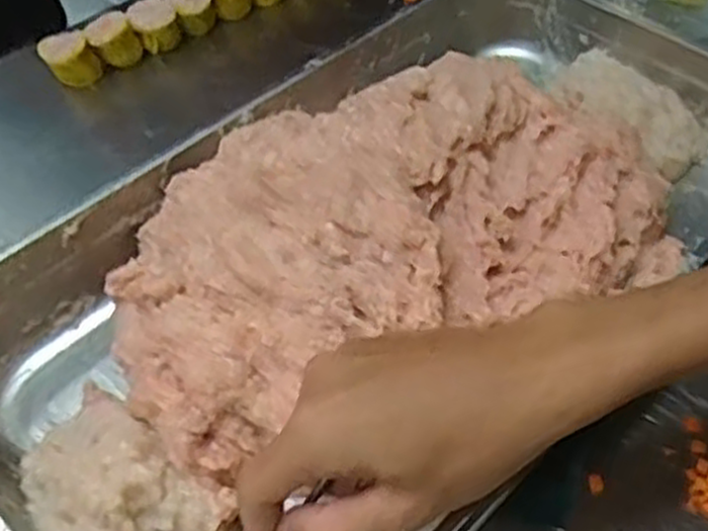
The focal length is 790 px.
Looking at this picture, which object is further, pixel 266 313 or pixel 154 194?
pixel 154 194

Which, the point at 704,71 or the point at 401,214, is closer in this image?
the point at 401,214

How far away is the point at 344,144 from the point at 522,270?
0.133 metres

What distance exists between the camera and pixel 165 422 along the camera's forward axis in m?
0.435

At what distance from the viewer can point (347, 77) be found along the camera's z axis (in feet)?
2.106

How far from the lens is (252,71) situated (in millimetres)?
768

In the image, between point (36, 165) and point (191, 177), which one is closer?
point (191, 177)

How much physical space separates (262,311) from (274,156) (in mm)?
116

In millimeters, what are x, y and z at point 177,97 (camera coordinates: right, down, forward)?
(-142, -143, 744)

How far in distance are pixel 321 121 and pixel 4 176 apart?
0.294m

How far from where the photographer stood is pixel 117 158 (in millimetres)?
680

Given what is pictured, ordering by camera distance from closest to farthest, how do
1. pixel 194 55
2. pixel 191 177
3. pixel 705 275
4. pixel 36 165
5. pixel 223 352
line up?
pixel 705 275
pixel 223 352
pixel 191 177
pixel 36 165
pixel 194 55

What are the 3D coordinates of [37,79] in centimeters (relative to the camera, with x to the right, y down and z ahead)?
(-25.8, -15.8, 76.9)

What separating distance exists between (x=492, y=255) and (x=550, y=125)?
11.5cm

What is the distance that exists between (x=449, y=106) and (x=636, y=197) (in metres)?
0.135

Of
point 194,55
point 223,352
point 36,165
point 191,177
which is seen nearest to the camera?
point 223,352

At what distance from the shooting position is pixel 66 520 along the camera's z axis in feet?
1.393

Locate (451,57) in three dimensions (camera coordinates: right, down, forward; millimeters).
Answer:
(74, -148, 571)

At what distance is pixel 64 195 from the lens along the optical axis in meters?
0.665

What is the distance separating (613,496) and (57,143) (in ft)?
1.724

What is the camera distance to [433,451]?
1.016 ft

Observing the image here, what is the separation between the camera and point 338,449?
317mm

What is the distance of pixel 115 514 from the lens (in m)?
0.421
